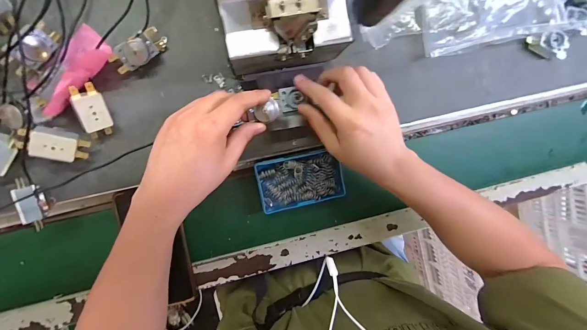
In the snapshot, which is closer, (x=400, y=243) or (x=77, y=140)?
(x=77, y=140)

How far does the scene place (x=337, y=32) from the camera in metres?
0.286

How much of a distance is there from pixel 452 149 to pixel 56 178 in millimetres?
574

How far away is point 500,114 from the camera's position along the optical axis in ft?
1.497

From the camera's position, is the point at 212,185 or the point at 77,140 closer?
the point at 212,185

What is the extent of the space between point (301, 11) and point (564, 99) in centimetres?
49.1

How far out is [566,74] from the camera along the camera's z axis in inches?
16.03

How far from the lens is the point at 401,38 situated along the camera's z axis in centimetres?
36.7

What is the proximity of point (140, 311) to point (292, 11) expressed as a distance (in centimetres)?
32.6

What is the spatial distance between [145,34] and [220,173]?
184 millimetres

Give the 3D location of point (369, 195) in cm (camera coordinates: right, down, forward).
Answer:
(11.3, 4.5, 42.9)

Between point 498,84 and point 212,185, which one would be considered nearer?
point 212,185

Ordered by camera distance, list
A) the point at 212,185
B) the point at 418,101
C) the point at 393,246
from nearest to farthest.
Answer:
the point at 212,185, the point at 418,101, the point at 393,246

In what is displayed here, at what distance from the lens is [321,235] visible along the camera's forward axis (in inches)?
16.75

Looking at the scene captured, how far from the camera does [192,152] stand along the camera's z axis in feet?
0.821

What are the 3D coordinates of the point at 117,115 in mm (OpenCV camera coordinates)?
(-208, -59, 341)

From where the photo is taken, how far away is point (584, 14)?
0.376 m

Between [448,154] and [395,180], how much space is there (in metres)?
0.246

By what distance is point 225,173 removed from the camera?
11.21 inches

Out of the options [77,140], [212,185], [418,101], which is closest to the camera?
[212,185]

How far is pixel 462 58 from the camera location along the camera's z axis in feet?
1.236

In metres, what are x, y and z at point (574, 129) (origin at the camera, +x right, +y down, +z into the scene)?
(0.438, -0.056, 0.450)

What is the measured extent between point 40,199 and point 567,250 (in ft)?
3.960
